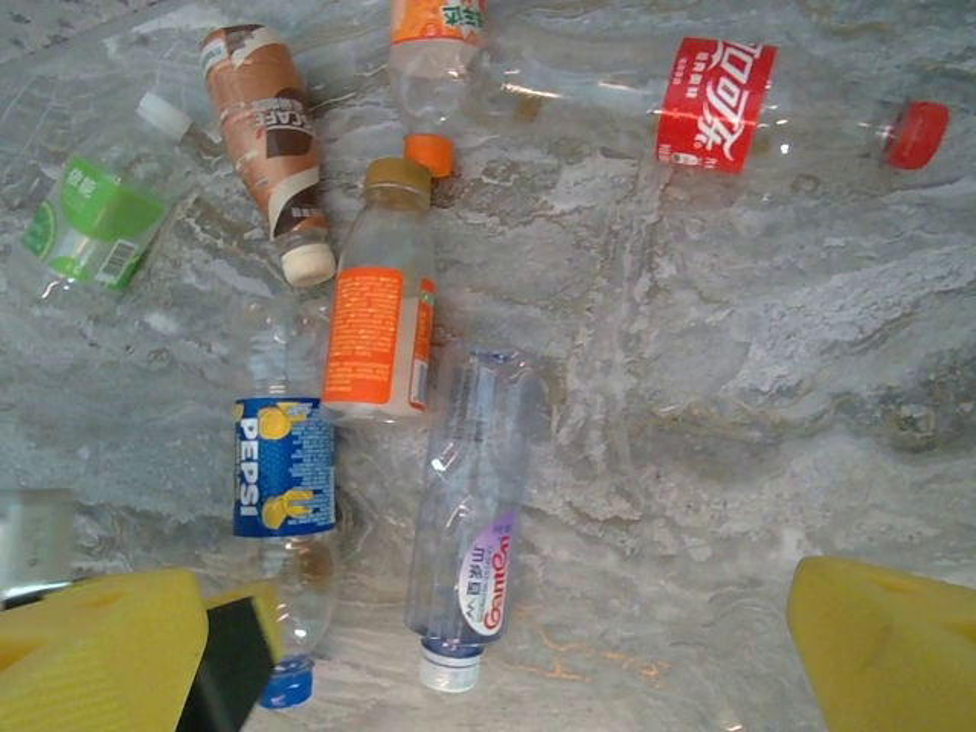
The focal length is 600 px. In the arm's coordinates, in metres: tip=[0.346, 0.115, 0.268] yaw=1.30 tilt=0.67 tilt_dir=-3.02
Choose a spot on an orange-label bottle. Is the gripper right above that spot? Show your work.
Orange-label bottle: at (378, 313)
Spot straight below the gripper: (626, 504)
Error right in the image: about -0.120 m
Error up in the image: about 0.104 m
Image right, in the arm's axes = (cos(yaw), sin(yaw)) = (cos(1.30), sin(1.30)) = (0.267, 0.964)
Image up, in the arm's axes = (-sin(yaw), cos(yaw)) = (-0.964, 0.267)
Move = error right * image right + error up * image up = -0.120 * (0.267, 0.964) + 0.104 * (-0.964, 0.267) = (-0.132, -0.088) m
Goal = tip + move = (0.346, 0.115) + (-0.132, -0.088) = (0.214, 0.027) m
Distance to move = sqrt((-0.132)^2 + (-0.088)^2) = 0.159 m
Lined up (within 0.02 m)? 0.159 >= 0.02, so no
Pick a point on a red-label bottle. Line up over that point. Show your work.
Red-label bottle: at (717, 107)
Spot straight below the gripper: (626, 504)
Error right in the image: about 0.059 m
Error up in the image: about 0.190 m
Image right, in the arm's axes = (cos(yaw), sin(yaw)) = (cos(1.30), sin(1.30)) = (0.267, 0.964)
Image up, in the arm's axes = (-sin(yaw), cos(yaw)) = (-0.964, 0.267)
Move = error right * image right + error up * image up = 0.059 * (0.267, 0.964) + 0.190 * (-0.964, 0.267) = (-0.167, 0.108) m
Goal = tip + move = (0.346, 0.115) + (-0.167, 0.108) = (0.179, 0.223) m
Distance to move = sqrt((-0.167)^2 + 0.108^2) = 0.199 m
Lined up to begin with (within 0.02 m)? 0.199 >= 0.02, so no
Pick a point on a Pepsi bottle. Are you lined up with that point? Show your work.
Pepsi bottle: at (285, 465)
Spot straight below the gripper: (626, 504)
Error right in the image: about -0.178 m
Error up in the image: about 0.023 m
Image right, in the arm's axes = (cos(yaw), sin(yaw)) = (cos(1.30), sin(1.30)) = (0.267, 0.964)
Image up, in the arm's axes = (-sin(yaw), cos(yaw)) = (-0.964, 0.267)
Move = error right * image right + error up * image up = -0.178 * (0.267, 0.964) + 0.023 * (-0.964, 0.267) = (-0.070, -0.165) m
Goal = tip + move = (0.346, 0.115) + (-0.070, -0.165) = (0.276, -0.050) m
Distance to move = sqrt((-0.070)^2 + (-0.165)^2) = 0.179 m
Lined up (within 0.02 m)? 0.179 >= 0.02, so no
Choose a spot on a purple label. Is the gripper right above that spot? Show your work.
Purple label: at (475, 551)
Spot straight below the gripper: (626, 504)
Error right in the image: about -0.071 m
Error up in the image: about -0.021 m
Image right, in the arm's axes = (cos(yaw), sin(yaw)) = (cos(1.30), sin(1.30)) = (0.267, 0.964)
Image up, in the arm's axes = (-sin(yaw), cos(yaw)) = (-0.964, 0.267)
Move = error right * image right + error up * image up = -0.071 * (0.267, 0.964) + (-0.021) * (-0.964, 0.267) = (0.001, -0.074) m
Goal = tip + move = (0.346, 0.115) + (0.001, -0.074) = (0.347, 0.041) m
Distance to move = sqrt(0.001^2 + (-0.074)^2) = 0.074 m
Lined up (within 0.02 m)? 0.074 >= 0.02, so no
